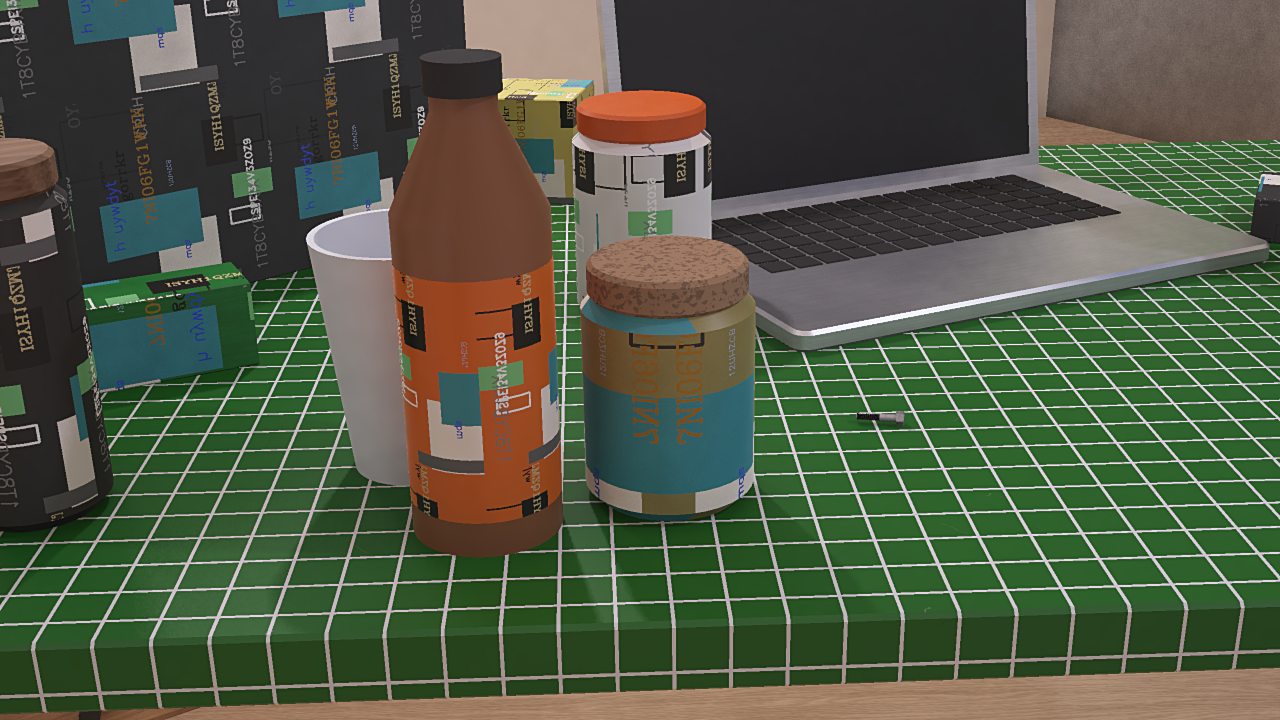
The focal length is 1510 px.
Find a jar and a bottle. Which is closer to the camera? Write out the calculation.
Jar: at (639, 171), depth ~ 80.2 cm
Bottle: at (476, 321), depth ~ 56.4 cm
Depths: 56.4 < 80.2
Answer: bottle
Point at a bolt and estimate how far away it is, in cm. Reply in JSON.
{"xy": [883, 417], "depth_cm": 71.1}
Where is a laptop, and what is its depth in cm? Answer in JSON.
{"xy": [894, 164], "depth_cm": 106.1}
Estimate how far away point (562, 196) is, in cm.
107.4
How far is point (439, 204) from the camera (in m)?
0.553
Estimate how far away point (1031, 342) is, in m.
0.809
